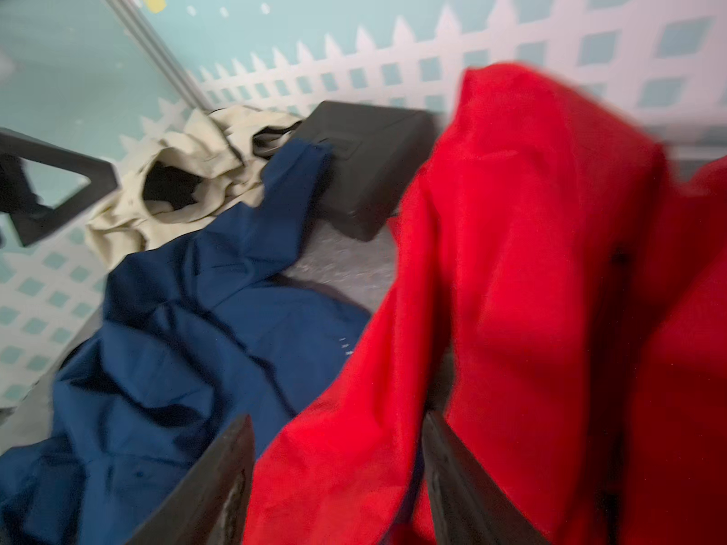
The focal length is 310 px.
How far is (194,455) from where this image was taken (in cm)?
30.8

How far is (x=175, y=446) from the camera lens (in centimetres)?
29.4

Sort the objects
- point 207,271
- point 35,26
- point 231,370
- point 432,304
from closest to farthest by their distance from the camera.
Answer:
point 432,304
point 231,370
point 207,271
point 35,26

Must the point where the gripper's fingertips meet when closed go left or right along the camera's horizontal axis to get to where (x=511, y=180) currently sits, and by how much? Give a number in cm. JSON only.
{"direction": "right", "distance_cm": 7.1}

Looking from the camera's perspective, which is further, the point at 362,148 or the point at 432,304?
the point at 362,148

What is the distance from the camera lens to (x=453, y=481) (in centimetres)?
7.5

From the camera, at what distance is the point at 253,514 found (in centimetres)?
26.6

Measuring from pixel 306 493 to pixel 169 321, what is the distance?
0.237m

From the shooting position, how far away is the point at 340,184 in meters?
0.400

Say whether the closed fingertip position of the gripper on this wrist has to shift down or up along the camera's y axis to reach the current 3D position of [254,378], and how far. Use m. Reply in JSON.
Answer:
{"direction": "down", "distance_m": 0.065}

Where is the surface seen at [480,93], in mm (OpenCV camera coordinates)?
(54, -79, 146)

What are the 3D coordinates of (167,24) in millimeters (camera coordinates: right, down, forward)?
(-397, -468, 571)

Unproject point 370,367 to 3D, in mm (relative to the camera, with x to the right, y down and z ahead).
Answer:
(5, 79, 278)

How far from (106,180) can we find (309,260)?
283 mm

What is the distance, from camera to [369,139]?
0.426 m

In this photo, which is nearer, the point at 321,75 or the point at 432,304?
the point at 432,304

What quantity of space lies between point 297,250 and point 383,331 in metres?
0.203

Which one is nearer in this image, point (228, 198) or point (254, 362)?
point (254, 362)

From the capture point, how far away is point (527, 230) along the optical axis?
0.442 feet

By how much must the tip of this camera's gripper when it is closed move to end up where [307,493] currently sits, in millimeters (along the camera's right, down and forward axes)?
(-42, 127, 164)

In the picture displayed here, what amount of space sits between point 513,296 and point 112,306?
0.392 m

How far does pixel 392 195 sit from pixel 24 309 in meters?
0.734

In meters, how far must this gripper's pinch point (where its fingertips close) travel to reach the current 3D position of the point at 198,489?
0.043

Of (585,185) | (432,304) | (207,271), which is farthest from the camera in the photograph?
(207,271)

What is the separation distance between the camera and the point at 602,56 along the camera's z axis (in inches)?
13.00

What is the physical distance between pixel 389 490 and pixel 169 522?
0.166 metres

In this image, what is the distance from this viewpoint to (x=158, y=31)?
1.962ft
